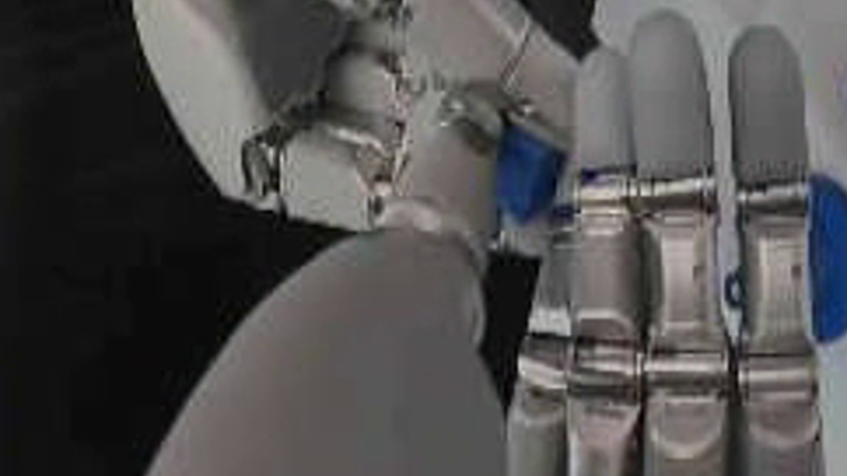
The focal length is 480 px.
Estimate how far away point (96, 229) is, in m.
0.70
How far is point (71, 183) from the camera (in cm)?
73.7
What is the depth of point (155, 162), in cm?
78.8
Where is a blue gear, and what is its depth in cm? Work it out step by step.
Pixel: (824, 264)
Edge pixels: (841, 187), (841, 337)
Size in pixels = 337 - 187 = 150 px
Physical size ≈ 4.8 cm
Distance = focal length * physical size / size in pixels = 480 * 4.8 / 150 = 15.4 cm
